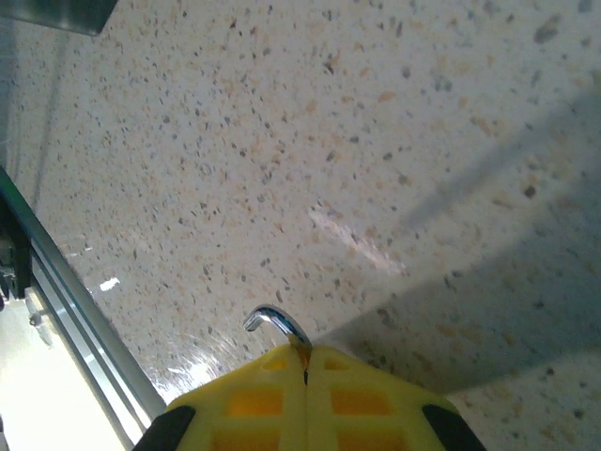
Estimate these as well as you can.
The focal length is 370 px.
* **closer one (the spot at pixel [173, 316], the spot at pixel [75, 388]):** the spot at pixel [173, 316]
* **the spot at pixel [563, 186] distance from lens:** 6 cm
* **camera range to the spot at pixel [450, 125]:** 8 cm
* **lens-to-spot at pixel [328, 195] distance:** 10 cm
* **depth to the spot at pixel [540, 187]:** 7 cm
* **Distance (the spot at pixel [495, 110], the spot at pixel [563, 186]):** 2 cm
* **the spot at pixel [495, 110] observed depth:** 7 cm
